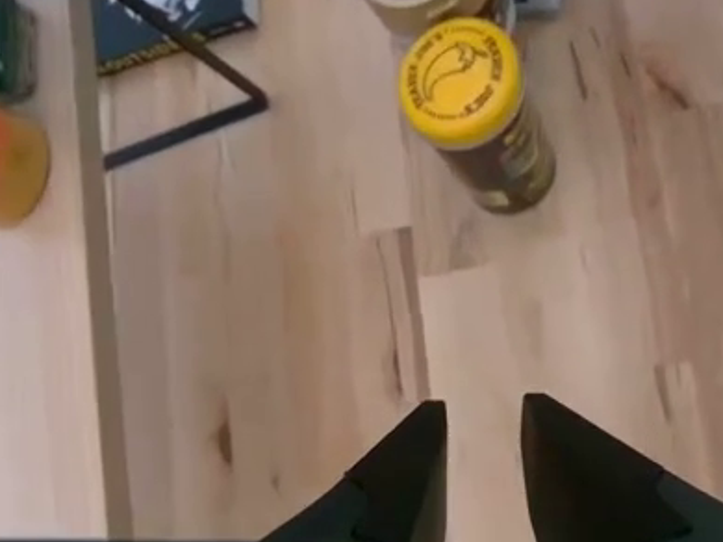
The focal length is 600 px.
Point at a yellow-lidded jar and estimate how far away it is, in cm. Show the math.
Pixel: (464, 101)
Edges: (424, 136), (525, 100)
Size in the image = √((525 − 424)² + (136 − 100)²) = 107 px
True size ≈ 4.1 cm
Distance = focal length × true size ÷ size in the image = 600 × 4.1 ÷ 107 = 23.0 cm
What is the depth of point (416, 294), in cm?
34.0
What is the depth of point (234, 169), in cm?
38.9
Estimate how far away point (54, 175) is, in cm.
23.7
